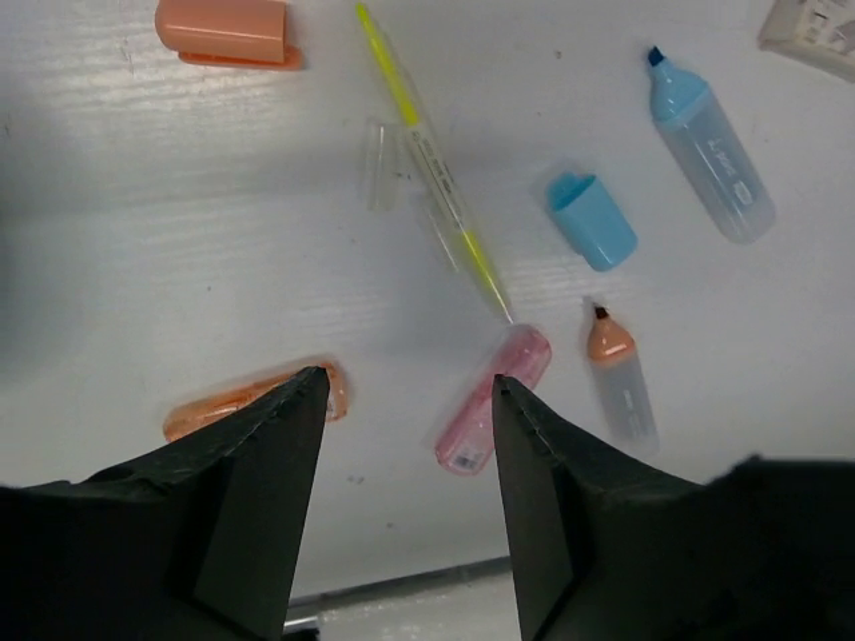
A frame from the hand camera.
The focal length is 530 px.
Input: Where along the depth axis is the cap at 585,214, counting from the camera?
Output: 0.221 m
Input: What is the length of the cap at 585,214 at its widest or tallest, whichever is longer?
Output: 0.046 m
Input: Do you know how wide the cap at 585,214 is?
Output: 0.024 m
